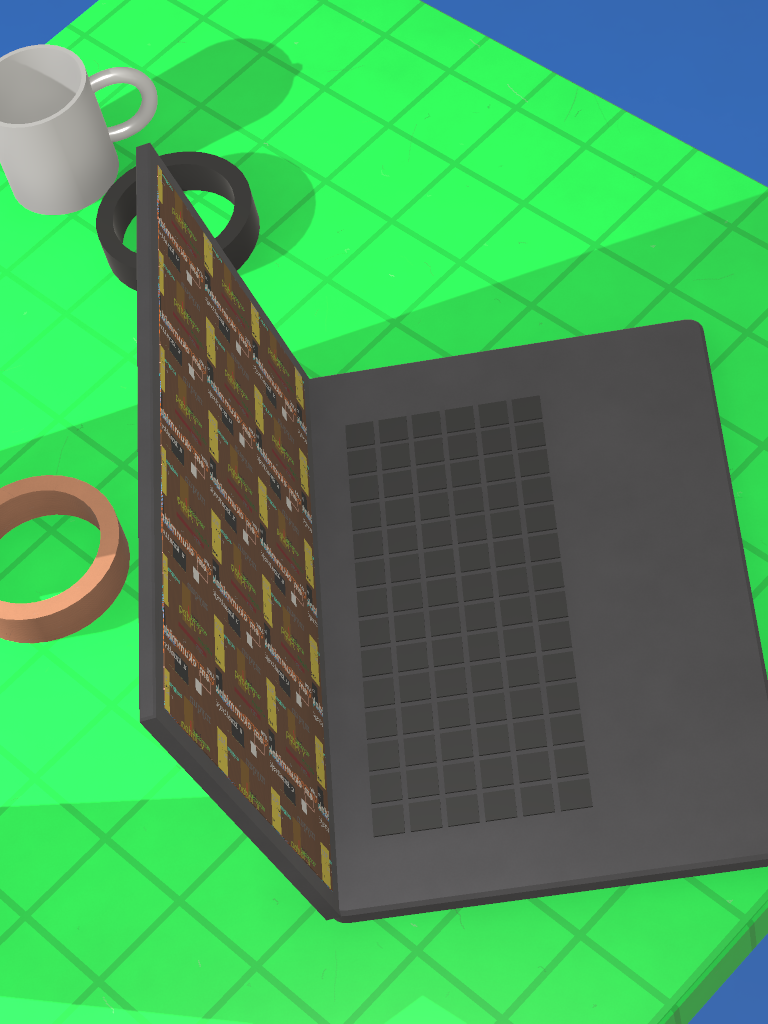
1. Give me the depth of the spot at (59, 934).
4.1ft
2. Does the laptop near (441, 600) sit beyond the 2ft mark from the camera?
Yes
3. i need the depth for the mug near (66, 141)
4.9ft
4. Can you tell how far the spot at (126, 344) is from the camera?
4.8ft
